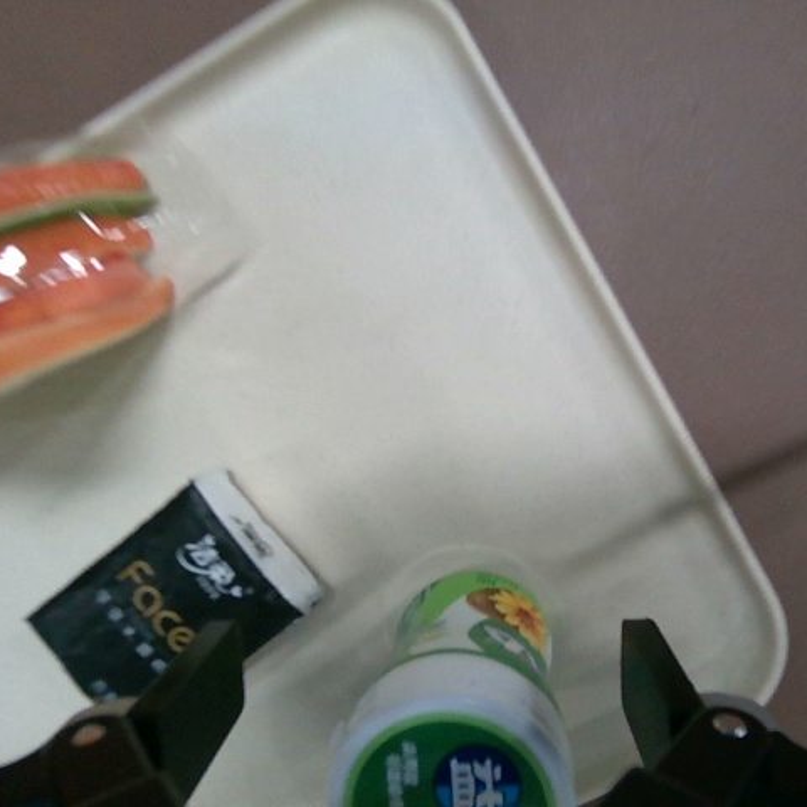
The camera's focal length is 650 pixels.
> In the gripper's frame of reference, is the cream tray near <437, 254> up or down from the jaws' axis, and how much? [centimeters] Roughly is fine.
9 cm up
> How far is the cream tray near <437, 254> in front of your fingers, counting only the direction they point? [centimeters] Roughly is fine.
7 cm
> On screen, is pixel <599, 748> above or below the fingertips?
below
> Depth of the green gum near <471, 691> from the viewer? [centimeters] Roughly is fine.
14 cm
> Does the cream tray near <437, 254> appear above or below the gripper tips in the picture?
above
